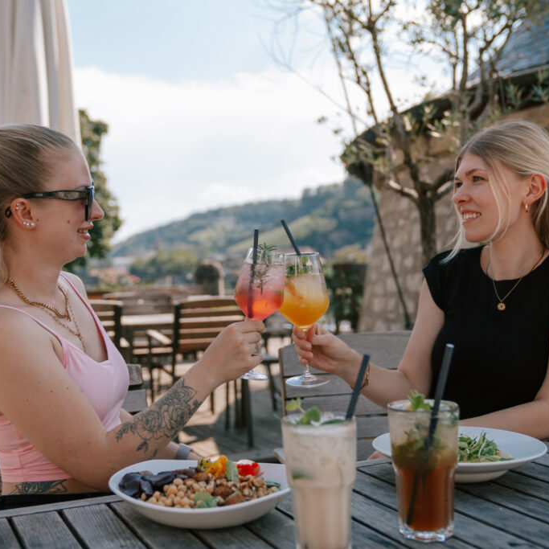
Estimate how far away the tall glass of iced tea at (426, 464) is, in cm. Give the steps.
Endpoints: (422, 398), (422, 541)
Actual size ≈ 23.0 cm
Size in the image = 541 − 398 = 143 px
Focal length ≈ 630 px
Distance = focal length × actual size / size in the image = 630 × 23.0 / 143 = 101.3 cm
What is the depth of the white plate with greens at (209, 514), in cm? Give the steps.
Endpoints: (110, 490), (289, 490)
Actual size ≈ 30.9 cm
Size in the image = 289 − 110 = 179 px
Distance = focal length × actual size / size in the image = 630 × 30.9 / 179 = 108.8 cm
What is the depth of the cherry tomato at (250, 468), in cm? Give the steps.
Endpoints: (236, 467), (260, 467)
Actual size ≈ 4.7 cm
Size in the image = 260 − 236 = 24 px
Distance = focal length × actual size / size in the image = 630 × 4.7 / 24 = 123.4 cm
